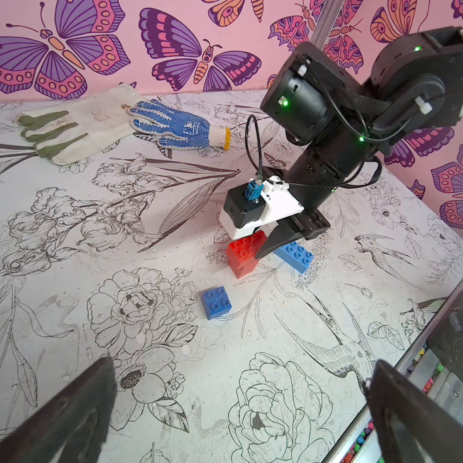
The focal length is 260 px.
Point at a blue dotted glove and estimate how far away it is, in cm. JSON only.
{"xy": [185, 130], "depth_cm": 57.1}
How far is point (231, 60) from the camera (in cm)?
70.3
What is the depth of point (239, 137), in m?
0.62
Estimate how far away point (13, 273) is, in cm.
32.2
